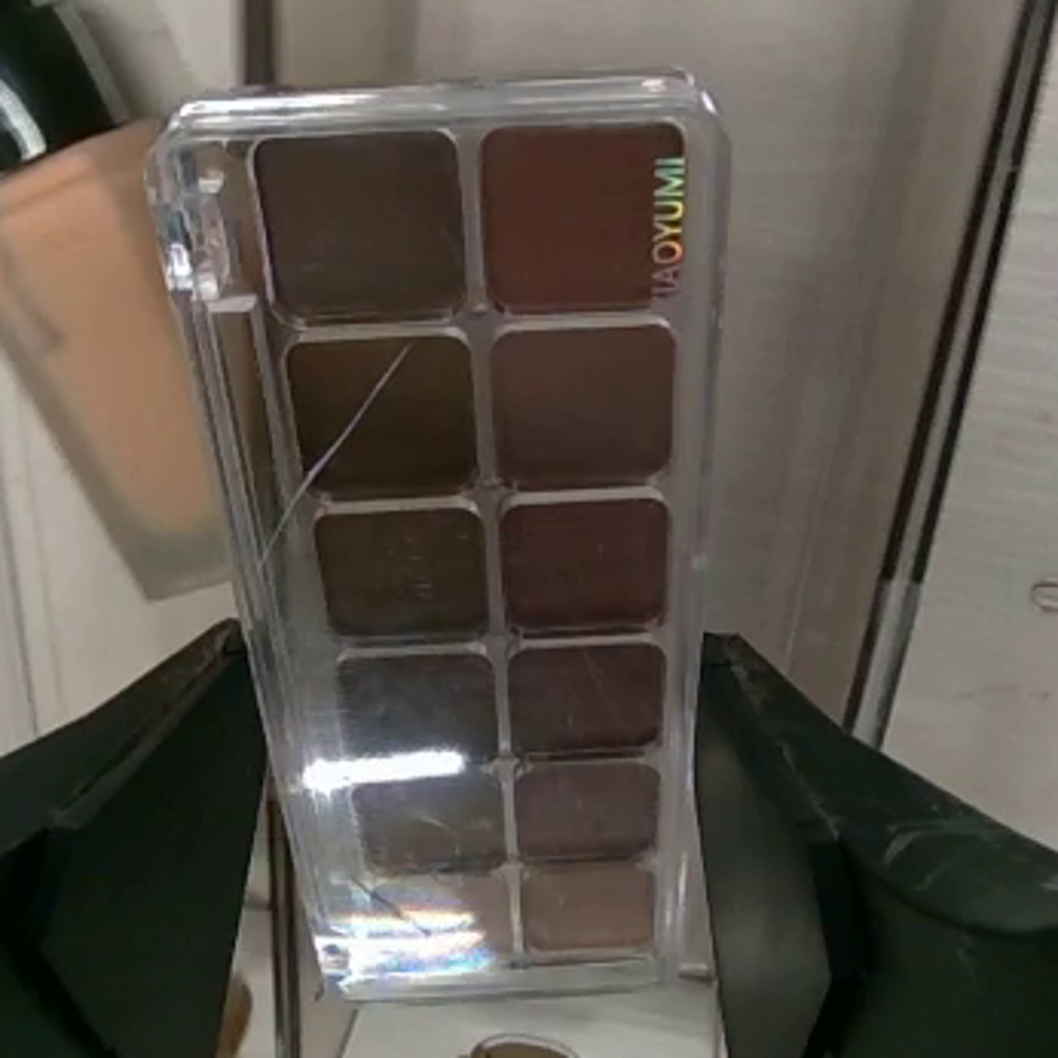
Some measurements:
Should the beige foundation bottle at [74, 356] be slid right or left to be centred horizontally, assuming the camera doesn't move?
right
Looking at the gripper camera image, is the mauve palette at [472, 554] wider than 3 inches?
nope
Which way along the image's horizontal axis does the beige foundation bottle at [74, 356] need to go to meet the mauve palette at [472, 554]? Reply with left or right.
right
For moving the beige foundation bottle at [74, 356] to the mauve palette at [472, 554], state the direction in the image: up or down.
down
